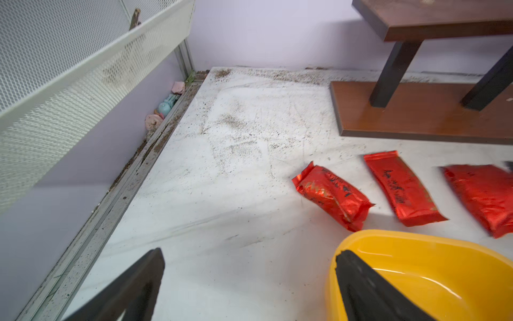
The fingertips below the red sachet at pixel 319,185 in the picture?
yes
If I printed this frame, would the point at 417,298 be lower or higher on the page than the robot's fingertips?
lower
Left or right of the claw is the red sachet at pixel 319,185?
right
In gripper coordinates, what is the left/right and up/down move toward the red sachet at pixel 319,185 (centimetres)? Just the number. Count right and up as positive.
(8.8, -4.7)
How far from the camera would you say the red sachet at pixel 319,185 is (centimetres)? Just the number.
23.4
